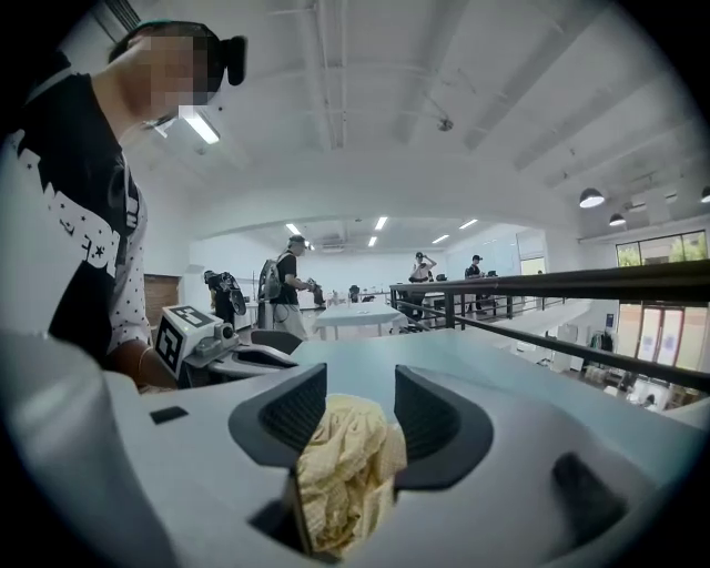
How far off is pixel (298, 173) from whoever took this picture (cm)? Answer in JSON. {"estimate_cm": 244}
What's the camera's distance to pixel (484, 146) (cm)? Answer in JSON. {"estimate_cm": 238}
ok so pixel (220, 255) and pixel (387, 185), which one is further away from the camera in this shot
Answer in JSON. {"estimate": "pixel (220, 255)"}
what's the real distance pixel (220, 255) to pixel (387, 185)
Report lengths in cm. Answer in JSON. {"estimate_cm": 386}
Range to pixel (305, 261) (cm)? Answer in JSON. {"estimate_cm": 517}
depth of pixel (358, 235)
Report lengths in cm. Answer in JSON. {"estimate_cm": 503}
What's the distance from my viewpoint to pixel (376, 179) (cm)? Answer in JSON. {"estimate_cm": 254}
